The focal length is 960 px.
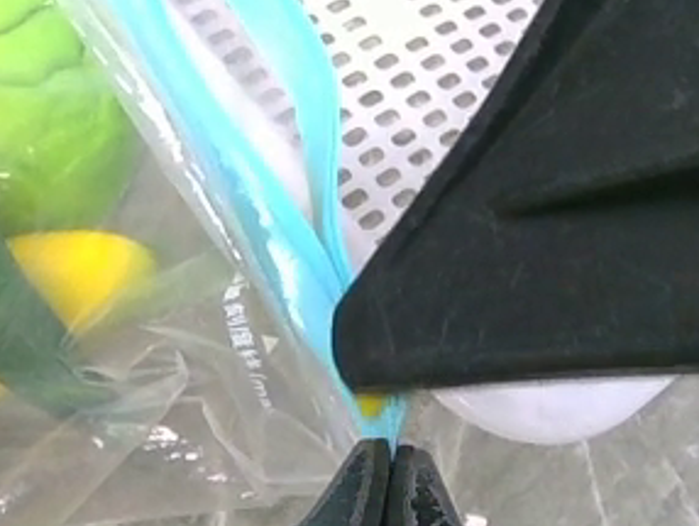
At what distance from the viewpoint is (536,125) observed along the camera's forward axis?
125mm

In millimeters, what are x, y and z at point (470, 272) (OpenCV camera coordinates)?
(17, 1, 130)

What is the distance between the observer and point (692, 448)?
0.334 metres

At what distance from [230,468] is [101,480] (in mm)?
38

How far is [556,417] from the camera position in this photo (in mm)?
211

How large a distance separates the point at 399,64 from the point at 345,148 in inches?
1.72

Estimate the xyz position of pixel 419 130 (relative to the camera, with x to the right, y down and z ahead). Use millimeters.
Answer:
(26, -48, 356)

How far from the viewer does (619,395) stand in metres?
0.217

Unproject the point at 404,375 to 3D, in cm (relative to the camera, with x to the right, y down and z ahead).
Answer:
(0.8, 1.6, 13.6)

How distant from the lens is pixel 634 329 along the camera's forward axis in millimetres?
111

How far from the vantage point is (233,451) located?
29.2 centimetres

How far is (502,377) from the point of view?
0.127m

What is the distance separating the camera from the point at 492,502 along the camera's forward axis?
1.014 ft

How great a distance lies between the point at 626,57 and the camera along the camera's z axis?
117mm
